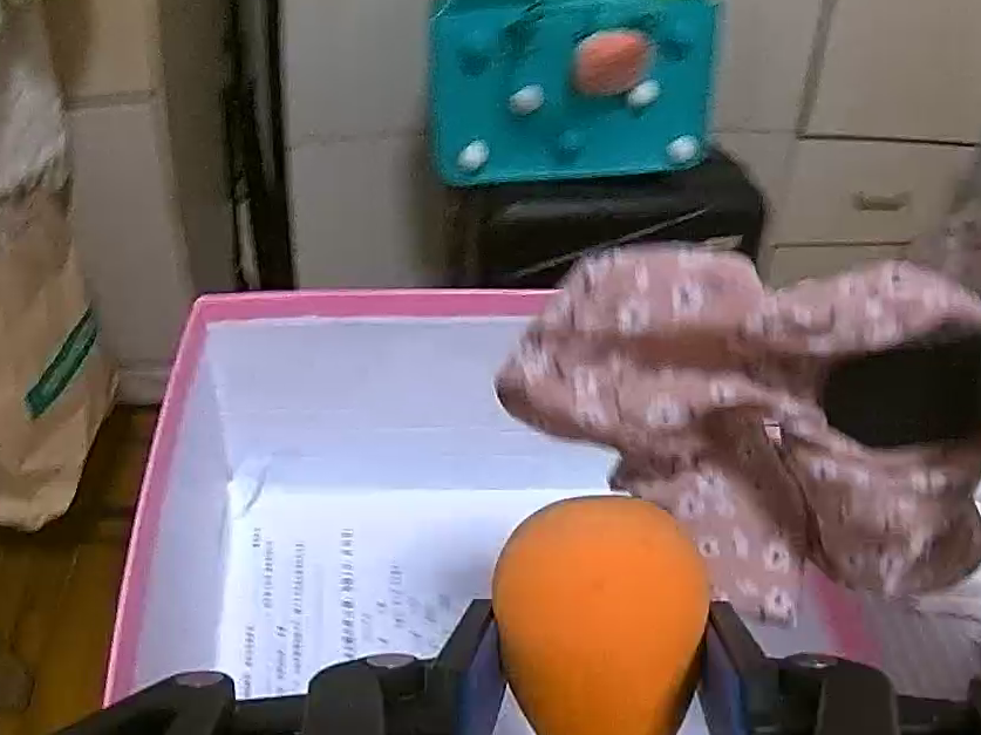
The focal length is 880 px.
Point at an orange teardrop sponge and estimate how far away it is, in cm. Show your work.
Position in the image: (598, 585)
Edge pixels: (498, 622), (695, 666)
Size in the image = √((695 − 498)² + (666 − 622)²) = 202 px
True size ≈ 3.3 cm
Distance from the camera = focal length × true size / size in the image = 880 × 3.3 / 202 = 14.4 cm
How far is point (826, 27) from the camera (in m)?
1.06
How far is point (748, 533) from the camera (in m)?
0.17
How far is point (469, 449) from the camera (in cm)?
37.8
